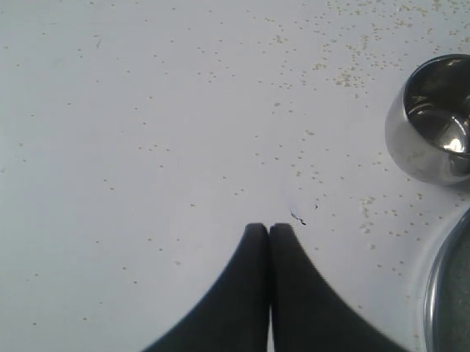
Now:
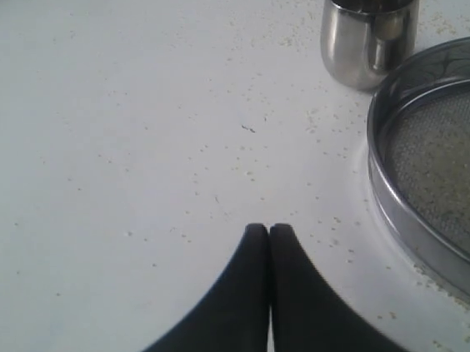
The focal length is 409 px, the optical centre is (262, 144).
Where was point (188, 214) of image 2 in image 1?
hidden
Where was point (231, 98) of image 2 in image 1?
[280, 170]
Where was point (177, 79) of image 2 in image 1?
[221, 132]
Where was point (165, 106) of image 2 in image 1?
[209, 175]
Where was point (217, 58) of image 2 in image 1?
[264, 101]
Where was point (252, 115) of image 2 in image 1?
[302, 198]
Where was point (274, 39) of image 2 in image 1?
[331, 73]
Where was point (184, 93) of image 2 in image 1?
[229, 155]
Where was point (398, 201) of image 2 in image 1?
out of view
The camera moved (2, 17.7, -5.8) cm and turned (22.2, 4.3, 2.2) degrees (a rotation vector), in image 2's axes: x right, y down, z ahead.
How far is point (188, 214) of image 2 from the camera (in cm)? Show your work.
In image 1: hidden, so can't triangulate
Depth by eye ≈ 26.6 cm
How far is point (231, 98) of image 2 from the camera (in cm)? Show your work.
In image 1: (280, 170)
Lens distortion: small
With the camera's turn undone = (280, 170) rotated by (-22.2, -4.3, -2.2) degrees = (254, 342)
Shift in y = 342 − 98 = 244 px
Pixels from centre = 342 − 144 = 198 px
Depth = (focal length × move down − pixels from centre × move ahead) ÷ shift = (409 × 17.7 − 198 × (-5.8)) ÷ 244 = (7239.3 − (-1148.4)) ÷ 244 = 8387.7 ÷ 244 = 34.4 cm
